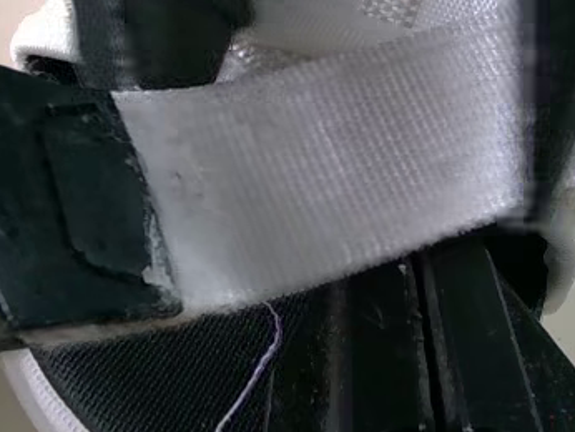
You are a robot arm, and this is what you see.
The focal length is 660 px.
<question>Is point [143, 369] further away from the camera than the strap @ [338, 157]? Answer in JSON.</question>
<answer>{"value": true}</answer>
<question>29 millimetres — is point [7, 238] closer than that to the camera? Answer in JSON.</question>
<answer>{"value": false}</answer>
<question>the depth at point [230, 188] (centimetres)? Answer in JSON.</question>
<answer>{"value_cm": 6}</answer>
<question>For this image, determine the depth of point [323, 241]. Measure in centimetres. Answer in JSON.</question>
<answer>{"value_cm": 6}</answer>
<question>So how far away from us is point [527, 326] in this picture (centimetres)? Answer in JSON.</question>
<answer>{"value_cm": 6}</answer>
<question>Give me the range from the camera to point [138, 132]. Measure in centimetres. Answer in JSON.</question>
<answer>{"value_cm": 6}</answer>
